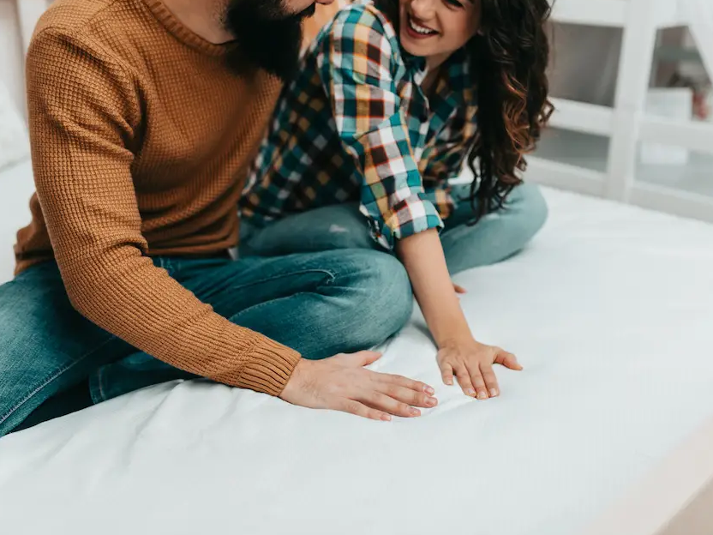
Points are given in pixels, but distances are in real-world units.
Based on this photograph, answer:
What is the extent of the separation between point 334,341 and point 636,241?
59 cm

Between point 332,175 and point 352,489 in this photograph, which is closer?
point 352,489

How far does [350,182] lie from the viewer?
118cm

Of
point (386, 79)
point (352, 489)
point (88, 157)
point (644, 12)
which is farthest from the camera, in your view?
point (644, 12)

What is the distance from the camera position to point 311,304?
92 cm

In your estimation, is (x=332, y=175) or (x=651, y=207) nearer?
(x=332, y=175)

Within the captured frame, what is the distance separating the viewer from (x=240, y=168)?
1074 millimetres

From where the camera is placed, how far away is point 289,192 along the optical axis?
1.20 metres

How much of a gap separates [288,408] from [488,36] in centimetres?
56

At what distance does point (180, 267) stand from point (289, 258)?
14cm

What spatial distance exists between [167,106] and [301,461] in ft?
1.47

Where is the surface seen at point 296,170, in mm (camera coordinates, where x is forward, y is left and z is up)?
(1167, 91, 146)

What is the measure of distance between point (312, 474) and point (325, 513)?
5 centimetres

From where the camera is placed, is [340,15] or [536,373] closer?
[536,373]

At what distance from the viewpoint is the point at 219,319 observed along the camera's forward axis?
841 mm

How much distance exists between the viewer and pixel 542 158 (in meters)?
2.34

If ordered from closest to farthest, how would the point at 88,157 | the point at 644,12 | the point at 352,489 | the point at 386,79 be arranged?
the point at 352,489, the point at 88,157, the point at 386,79, the point at 644,12

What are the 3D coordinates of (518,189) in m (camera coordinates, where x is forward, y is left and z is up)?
(1.29, -0.27, 0.13)

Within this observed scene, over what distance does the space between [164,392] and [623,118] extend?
148cm

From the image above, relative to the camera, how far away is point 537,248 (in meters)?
1.24

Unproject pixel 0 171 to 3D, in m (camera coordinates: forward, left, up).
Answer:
(1.49, 0.68, 0.18)

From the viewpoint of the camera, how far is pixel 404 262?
1015 millimetres

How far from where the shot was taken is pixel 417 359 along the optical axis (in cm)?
93
